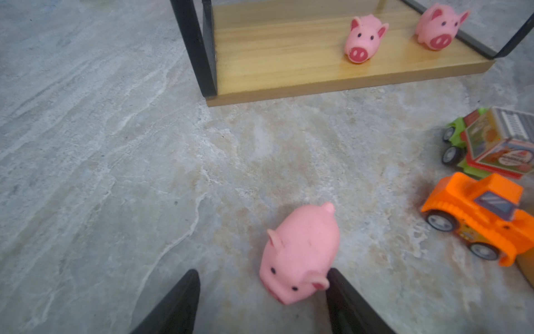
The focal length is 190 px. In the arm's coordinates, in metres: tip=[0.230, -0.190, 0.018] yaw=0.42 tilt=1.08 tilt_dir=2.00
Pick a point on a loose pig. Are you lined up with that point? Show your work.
Loose pig: pixel (300, 254)
Where the gripper would land if lowered straight down: (261, 279)
Gap right in the picture ≈ 0.018 m
Gap up in the picture ≈ 0.007 m
Picture right, in the arm's axes = (cos(yaw), sin(yaw)) = (cos(0.42), sin(0.42)) = (0.913, 0.408)
Picture up, in the arm's axes = (-sin(yaw), cos(yaw)) = (-0.408, 0.913)
Move = gap right × picture right + gap up × picture up = 0.018 × (0.913, 0.408) + 0.007 × (-0.408, 0.913) = (0.014, 0.014) m
New position = tip + move = (0.230, -0.190) + (0.014, 0.014) = (0.244, -0.176) m
Distance to move = √(0.014² + 0.014²) = 0.01980 m
Lined up (within 0.02 m)? 0.01980 < 0.02, so yes
